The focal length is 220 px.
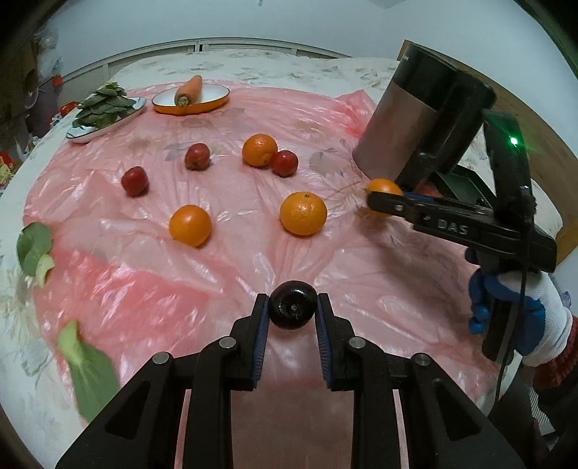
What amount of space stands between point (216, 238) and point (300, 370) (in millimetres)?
131

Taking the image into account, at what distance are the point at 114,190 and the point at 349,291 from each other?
0.267m

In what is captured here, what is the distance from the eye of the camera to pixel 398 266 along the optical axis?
203 mm

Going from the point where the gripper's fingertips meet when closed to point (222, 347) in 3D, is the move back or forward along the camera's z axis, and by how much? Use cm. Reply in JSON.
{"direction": "back", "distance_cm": 5.9}

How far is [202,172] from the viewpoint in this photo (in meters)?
0.240

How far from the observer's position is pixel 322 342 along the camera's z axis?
0.286 ft

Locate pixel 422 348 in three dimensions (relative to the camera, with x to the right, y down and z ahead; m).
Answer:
(0.110, 0.088, 0.146)

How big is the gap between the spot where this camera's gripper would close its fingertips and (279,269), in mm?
52

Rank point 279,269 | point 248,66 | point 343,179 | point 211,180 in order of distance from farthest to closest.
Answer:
point 248,66, point 343,179, point 211,180, point 279,269

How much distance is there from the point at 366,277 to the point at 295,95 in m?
0.437

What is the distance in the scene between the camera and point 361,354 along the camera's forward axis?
6.8 cm

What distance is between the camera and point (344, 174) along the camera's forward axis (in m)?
0.295

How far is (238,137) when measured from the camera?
0.296 m

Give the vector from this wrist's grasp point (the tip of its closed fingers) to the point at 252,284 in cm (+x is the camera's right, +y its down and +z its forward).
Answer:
(-2.8, -0.4, 3.5)

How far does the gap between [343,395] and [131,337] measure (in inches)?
5.90

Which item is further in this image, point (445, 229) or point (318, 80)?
point (318, 80)

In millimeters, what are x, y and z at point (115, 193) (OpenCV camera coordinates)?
(-195, -56, 186)

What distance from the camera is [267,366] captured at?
0.407 feet

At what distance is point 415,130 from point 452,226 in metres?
0.209

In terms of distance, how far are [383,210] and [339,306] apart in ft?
0.306

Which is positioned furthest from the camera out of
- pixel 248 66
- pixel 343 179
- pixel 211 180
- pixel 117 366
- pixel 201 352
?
pixel 248 66

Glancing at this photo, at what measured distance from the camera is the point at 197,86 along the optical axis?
342mm

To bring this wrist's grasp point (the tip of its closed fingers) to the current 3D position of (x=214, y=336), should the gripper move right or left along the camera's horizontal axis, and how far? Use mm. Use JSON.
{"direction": "left", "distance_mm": 50}

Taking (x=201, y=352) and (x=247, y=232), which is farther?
(x=247, y=232)

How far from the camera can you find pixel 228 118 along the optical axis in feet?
1.100

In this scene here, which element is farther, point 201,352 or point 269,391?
point 269,391

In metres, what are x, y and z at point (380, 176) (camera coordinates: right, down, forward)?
(0.145, -0.108, 0.325)
